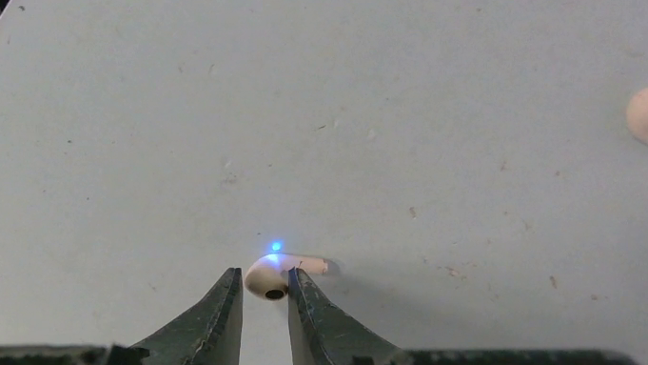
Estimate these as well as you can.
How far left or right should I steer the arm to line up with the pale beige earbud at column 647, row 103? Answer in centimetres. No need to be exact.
right 13 cm
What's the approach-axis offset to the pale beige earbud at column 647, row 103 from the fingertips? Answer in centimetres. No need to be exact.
roughly 4 cm
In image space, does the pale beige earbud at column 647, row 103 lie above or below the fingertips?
above
